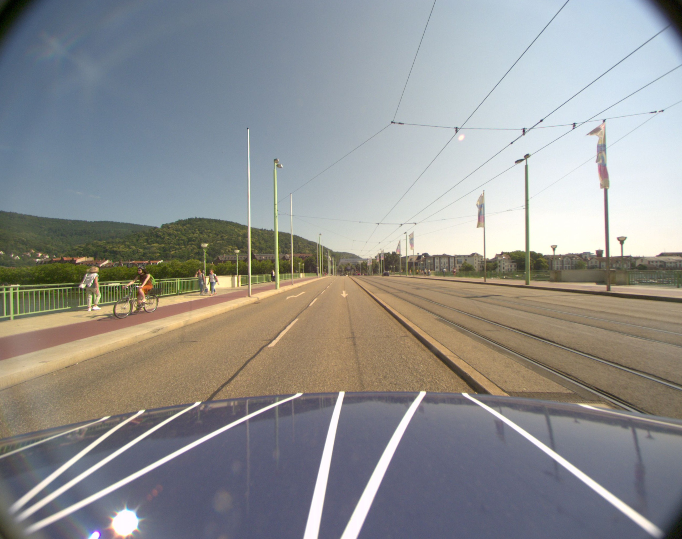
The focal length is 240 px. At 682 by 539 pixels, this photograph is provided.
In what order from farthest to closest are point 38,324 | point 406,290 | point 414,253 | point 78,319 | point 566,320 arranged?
point 414,253, point 406,290, point 78,319, point 38,324, point 566,320

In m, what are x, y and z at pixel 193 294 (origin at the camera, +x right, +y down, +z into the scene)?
(-10.04, 1.52, 16.12)

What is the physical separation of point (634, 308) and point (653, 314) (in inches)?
66.1

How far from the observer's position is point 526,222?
65.2 ft

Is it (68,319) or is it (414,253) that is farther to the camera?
(414,253)

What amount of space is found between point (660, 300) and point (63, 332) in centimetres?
2281

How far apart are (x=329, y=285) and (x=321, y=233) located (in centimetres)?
3357

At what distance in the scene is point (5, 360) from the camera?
14.5ft

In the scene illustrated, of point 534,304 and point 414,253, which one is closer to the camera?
point 534,304

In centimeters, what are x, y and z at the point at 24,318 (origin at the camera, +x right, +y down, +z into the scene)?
(-1011, 147, 762)

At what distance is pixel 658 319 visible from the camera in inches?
289

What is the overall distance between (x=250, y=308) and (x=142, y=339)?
5.93 m

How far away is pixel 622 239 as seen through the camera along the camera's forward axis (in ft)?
56.0

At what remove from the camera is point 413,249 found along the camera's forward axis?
52195 mm

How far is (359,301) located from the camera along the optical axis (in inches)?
507

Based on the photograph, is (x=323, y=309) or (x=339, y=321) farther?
(x=323, y=309)

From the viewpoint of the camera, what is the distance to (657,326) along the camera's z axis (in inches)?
245

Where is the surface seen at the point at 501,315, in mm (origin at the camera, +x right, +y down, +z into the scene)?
(5231, 1429, 7873)

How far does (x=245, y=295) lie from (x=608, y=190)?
22640 millimetres

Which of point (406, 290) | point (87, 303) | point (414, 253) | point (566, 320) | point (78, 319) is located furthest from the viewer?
point (414, 253)

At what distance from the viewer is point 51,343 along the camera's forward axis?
5.51 m

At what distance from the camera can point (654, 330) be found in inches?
227

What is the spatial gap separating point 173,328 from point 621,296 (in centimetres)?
2059
